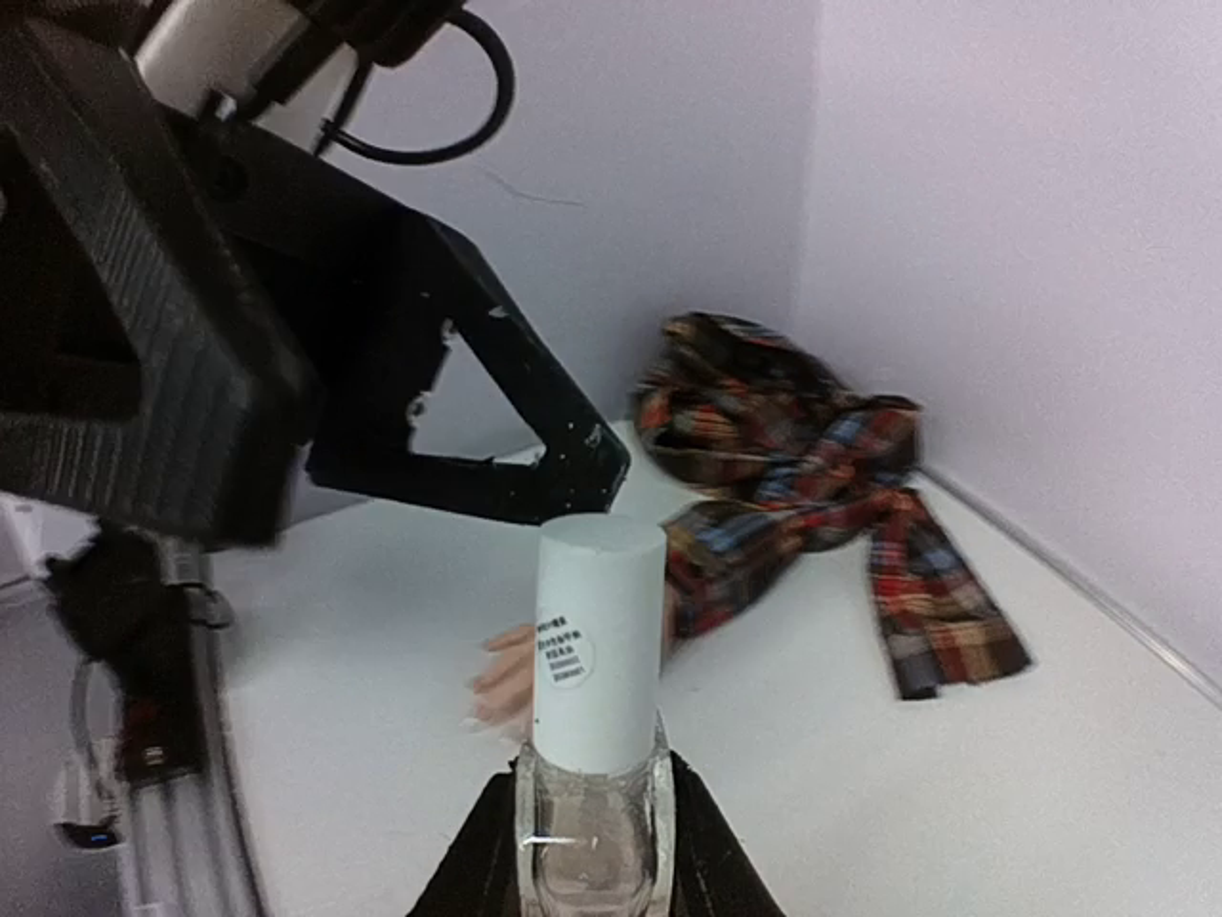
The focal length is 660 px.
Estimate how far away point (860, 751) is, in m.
0.404
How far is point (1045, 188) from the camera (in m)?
0.475
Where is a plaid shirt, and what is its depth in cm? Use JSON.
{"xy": [804, 459], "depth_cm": 60.4}
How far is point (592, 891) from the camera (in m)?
0.070
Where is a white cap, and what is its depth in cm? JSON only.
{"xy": [600, 562], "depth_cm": 7.4}
